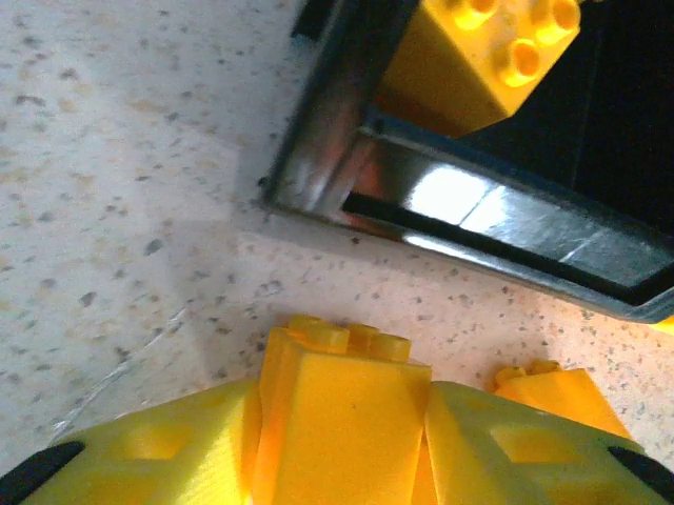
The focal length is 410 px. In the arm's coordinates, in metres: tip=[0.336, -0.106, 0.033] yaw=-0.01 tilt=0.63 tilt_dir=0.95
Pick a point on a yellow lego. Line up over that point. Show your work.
Yellow lego: pixel (349, 405)
Where the gripper would land: (342, 402)
Gap right in the image ≈ -0.002 m
Gap up in the image ≈ 0.003 m
Image right, in the arm's axes = (cos(yaw), sin(yaw)) = (cos(-0.01), sin(-0.01)) = (1.000, -0.010)
Image up, in the arm's axes = (-sin(yaw), cos(yaw)) = (0.010, 1.000)
Move = gap right × image right + gap up × image up = -0.002 × (1.000, -0.010) + 0.003 × (0.010, 1.000) = (-0.002, 0.003) m
Target = tip + move = (0.336, -0.106) + (-0.002, 0.003) = (0.334, -0.103) m
Distance to move = √((-0.002)² + 0.003²) = 0.004 m
Lined up before the move (within 0.02 m)? 0.004 < 0.02, so yes
